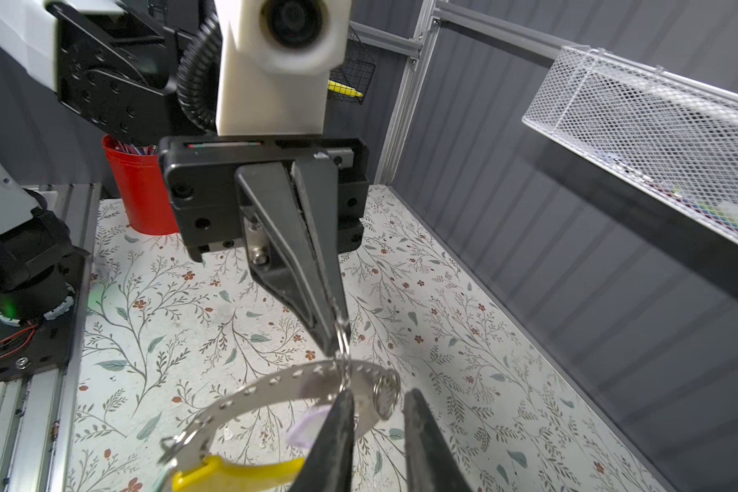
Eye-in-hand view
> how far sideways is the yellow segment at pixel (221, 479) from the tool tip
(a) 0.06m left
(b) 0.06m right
a
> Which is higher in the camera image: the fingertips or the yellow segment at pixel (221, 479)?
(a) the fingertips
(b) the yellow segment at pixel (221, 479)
a
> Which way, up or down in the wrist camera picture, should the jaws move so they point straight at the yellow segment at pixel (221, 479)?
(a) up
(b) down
b
